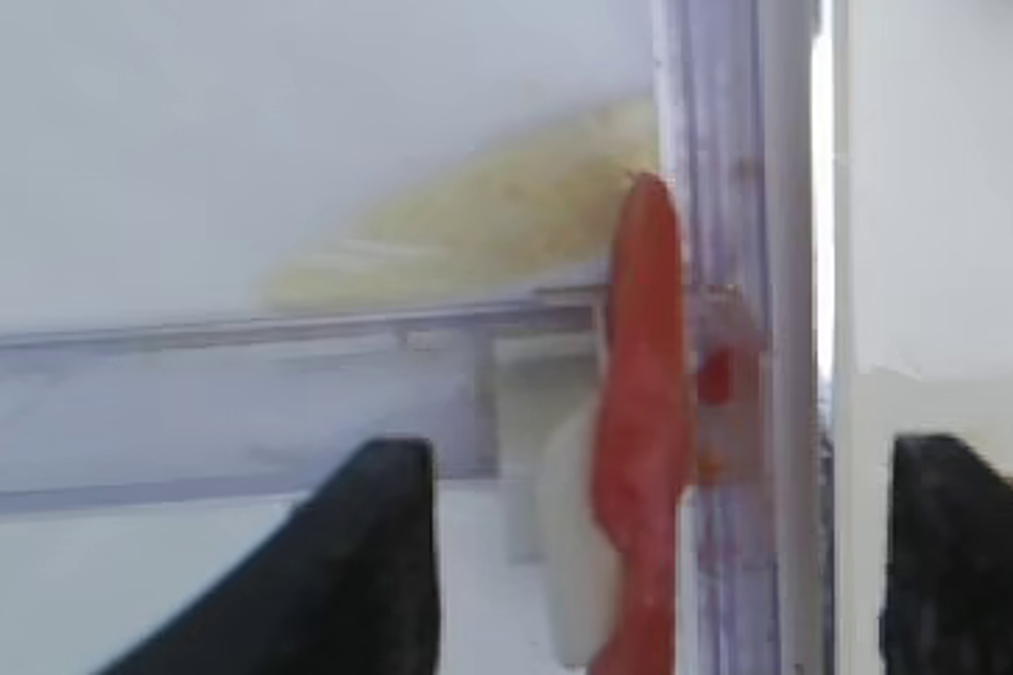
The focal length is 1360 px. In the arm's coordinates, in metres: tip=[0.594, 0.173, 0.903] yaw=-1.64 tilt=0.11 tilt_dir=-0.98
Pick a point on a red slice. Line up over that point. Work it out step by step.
Red slice: pixel (643, 450)
Spot straight below the gripper: (599, 205)
Error right in the image: about 0.004 m
Error up in the image: about -0.028 m
Image right, in the arm's axes = (cos(yaw), sin(yaw)) = (cos(-1.64), sin(-1.64)) = (-0.069, -0.998)
Image up, in the arm's axes = (-sin(yaw), cos(yaw)) = (0.998, -0.069)
Move = error right * image right + error up * image up = 0.004 * (-0.069, -0.998) + (-0.028) * (0.998, -0.069) = (-0.028, -0.002) m
Goal = tip + move = (0.594, 0.173) + (-0.028, -0.002) = (0.566, 0.171) m
Distance to move = sqrt((-0.028)^2 + (-0.002)^2) = 0.028 m
Lined up already (within 0.02 m)? 0.028 >= 0.02, so no
